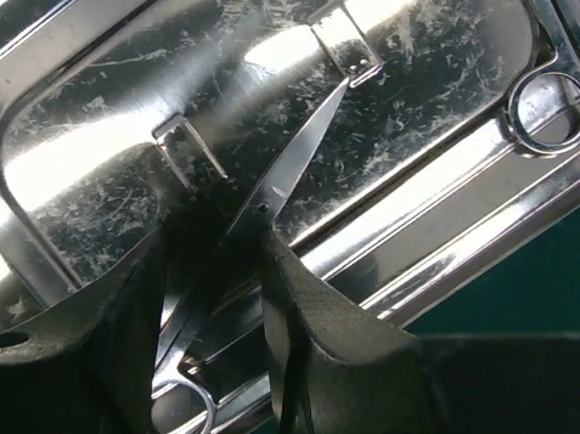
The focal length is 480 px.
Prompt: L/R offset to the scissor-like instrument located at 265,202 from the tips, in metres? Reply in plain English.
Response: 0.016 m to the right, roughly.

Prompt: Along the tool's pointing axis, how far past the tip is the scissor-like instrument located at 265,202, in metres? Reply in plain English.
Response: I'd say 0.008 m.

